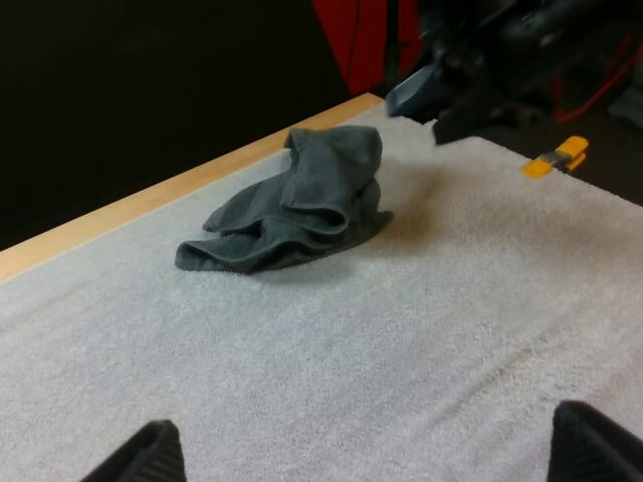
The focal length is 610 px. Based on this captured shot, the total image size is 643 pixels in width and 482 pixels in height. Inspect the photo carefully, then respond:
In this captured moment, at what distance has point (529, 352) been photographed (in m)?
0.452

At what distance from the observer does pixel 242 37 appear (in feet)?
3.227

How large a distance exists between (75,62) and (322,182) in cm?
46.6

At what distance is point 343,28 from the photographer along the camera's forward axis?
1.147 metres

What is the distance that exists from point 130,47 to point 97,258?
0.461 metres

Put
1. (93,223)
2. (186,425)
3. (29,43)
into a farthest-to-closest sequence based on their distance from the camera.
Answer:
(29,43) > (93,223) > (186,425)

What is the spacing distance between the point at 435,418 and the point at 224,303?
187 millimetres

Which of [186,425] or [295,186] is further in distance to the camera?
[295,186]

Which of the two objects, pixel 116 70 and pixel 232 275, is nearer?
pixel 232 275

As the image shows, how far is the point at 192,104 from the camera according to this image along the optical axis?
96.4 cm

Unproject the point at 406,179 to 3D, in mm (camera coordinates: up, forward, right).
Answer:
(73, 623, 72)

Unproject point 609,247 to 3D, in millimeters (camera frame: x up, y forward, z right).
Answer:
(3, 539, 240)

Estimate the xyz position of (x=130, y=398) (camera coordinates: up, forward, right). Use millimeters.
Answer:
(-102, 427, -142)

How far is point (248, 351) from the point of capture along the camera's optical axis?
17.90 inches

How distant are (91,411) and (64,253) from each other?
0.533 feet

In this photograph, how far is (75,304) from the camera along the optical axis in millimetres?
486

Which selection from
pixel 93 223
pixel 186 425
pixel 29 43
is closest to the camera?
pixel 186 425

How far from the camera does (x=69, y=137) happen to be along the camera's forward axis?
34.57 inches

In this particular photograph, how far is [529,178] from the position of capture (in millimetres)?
620

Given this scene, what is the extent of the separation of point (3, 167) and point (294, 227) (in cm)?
53.3

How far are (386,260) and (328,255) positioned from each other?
0.166 ft

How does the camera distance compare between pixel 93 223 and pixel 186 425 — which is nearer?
pixel 186 425

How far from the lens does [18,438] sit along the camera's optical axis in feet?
1.331
